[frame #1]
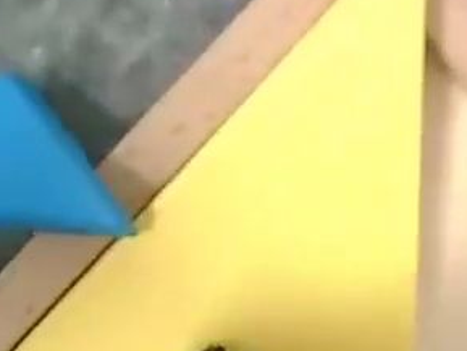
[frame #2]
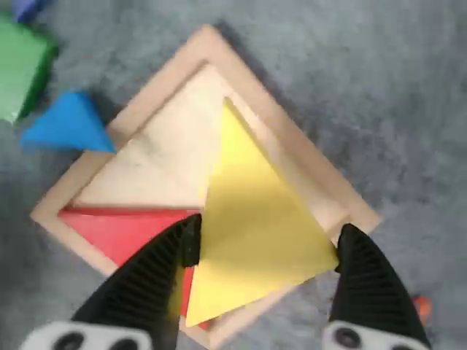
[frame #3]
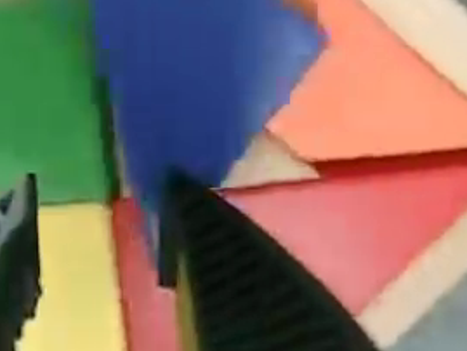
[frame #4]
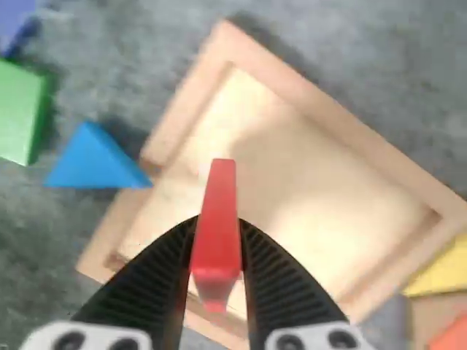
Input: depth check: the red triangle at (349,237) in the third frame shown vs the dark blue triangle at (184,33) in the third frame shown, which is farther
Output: red triangle
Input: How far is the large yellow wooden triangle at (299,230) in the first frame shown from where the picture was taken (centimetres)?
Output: 11.6
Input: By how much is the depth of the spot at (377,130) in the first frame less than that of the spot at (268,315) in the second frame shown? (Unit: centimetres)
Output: 7.6
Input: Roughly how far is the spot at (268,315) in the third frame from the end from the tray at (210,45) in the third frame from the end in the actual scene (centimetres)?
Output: 14.7
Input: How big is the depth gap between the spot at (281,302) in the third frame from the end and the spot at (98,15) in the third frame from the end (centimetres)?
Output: 5.0
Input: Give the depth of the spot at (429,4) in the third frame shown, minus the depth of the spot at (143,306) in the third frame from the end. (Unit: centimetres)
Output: 4.6
